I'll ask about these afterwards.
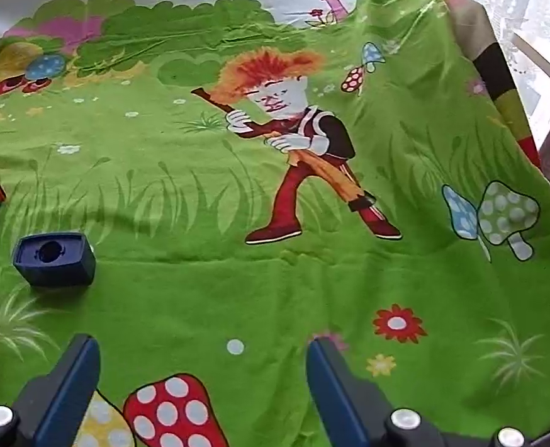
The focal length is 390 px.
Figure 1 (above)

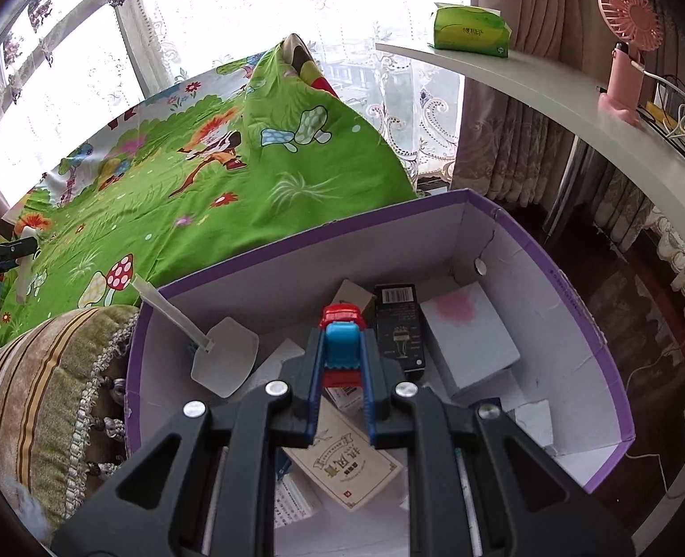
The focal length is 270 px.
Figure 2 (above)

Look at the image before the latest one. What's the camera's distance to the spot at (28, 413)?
The photo places the spot at (28, 413) at a depth of 6.6 centimeters.

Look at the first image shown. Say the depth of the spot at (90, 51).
The distance from the camera to the spot at (90, 51) comes out to 41.7 centimeters.

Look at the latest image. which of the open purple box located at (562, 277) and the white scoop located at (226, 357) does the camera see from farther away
Comparing the open purple box located at (562, 277) with the white scoop located at (226, 357), the object at greater depth is the white scoop.

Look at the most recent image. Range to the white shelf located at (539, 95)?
The white shelf located at (539, 95) is at a depth of 15.2 centimeters.

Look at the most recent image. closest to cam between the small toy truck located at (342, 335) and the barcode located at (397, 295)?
Of the small toy truck located at (342, 335) and the barcode located at (397, 295), the lower depth value goes to the small toy truck.

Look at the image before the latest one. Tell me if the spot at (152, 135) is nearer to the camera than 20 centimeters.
No.

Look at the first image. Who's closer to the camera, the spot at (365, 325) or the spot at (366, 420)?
Of the spot at (365, 325) and the spot at (366, 420), the shallower in depth is the spot at (366, 420).

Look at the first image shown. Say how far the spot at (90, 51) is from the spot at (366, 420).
The spot at (90, 51) and the spot at (366, 420) are 49.6 centimeters apart.

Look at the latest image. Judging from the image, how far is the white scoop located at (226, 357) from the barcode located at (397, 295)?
The vector from the white scoop located at (226, 357) to the barcode located at (397, 295) has a length of 16.1 centimeters.

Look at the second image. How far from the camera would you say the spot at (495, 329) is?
Relative to the camera, the spot at (495, 329) sits at a depth of 21.1 centimeters.

